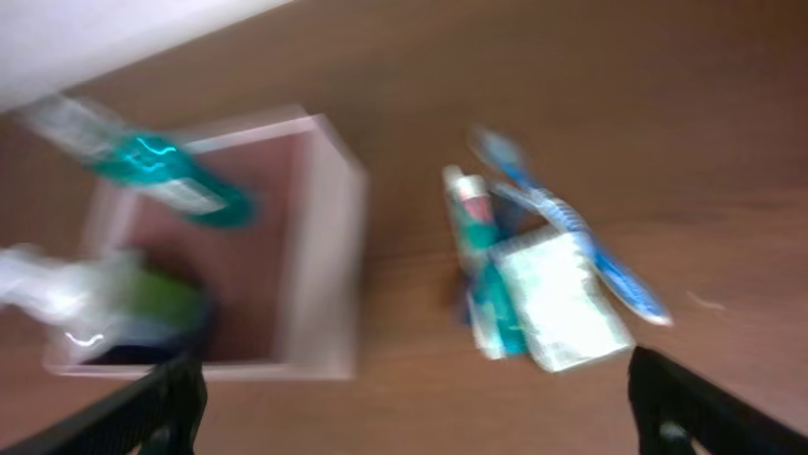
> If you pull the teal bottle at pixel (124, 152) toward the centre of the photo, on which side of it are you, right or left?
right
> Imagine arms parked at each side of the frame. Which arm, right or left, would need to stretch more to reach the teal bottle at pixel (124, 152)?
right
